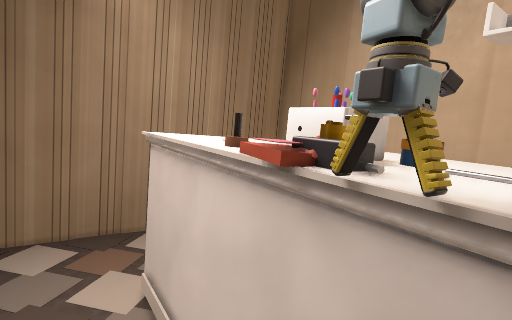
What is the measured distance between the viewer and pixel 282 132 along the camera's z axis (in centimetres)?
274.3

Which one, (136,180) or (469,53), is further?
(136,180)

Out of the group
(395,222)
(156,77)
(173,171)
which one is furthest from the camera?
(156,77)

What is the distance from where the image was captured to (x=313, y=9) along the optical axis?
2.431 metres

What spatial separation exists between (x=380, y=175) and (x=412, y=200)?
157 mm

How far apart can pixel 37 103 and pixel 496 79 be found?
2497 millimetres

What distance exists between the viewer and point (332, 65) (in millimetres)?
2257

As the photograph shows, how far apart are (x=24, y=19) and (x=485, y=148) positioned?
2.575 metres

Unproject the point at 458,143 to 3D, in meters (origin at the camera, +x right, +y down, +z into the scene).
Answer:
(1.080, -0.088, 1.547)

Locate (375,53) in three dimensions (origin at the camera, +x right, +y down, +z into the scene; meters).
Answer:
(0.136, -0.121, 0.329)

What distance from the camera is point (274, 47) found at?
263.3 centimetres

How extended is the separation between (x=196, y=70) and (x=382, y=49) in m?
2.102

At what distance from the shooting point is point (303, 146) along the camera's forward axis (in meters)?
0.545

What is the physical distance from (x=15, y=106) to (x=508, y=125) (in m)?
2.608

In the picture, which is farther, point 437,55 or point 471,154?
point 437,55

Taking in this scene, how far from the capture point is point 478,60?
4.851 ft

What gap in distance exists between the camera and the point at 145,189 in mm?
2157

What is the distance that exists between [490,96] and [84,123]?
2.315 metres

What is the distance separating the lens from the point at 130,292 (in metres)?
1.396

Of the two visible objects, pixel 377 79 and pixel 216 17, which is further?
pixel 216 17

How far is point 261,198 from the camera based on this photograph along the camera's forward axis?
2.058 feet

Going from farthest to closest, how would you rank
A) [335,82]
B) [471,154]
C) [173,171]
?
[335,82] > [471,154] > [173,171]

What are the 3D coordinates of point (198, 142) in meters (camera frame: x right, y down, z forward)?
(-0.180, -0.055, 0.910)
